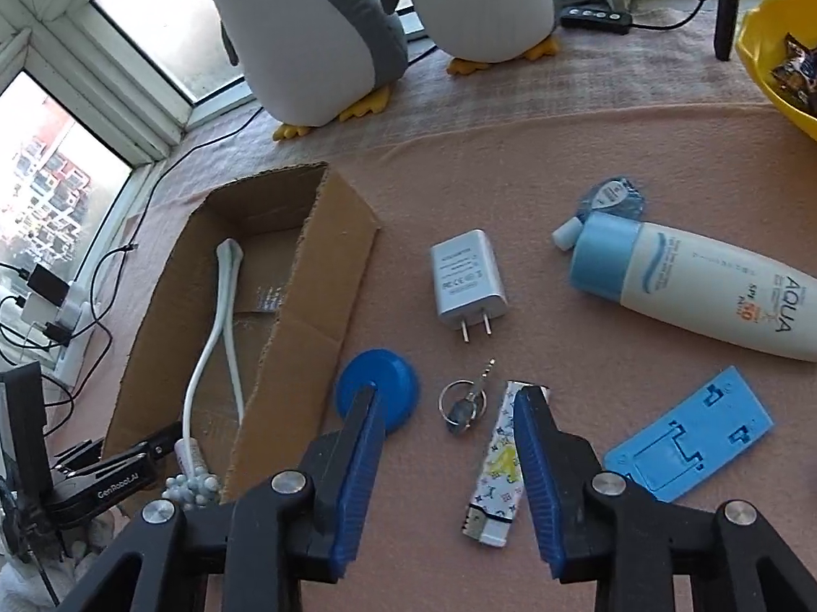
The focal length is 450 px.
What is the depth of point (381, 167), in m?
0.352
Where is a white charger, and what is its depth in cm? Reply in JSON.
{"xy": [467, 282], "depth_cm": 23.8}
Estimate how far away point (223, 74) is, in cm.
57.2
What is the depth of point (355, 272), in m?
0.288
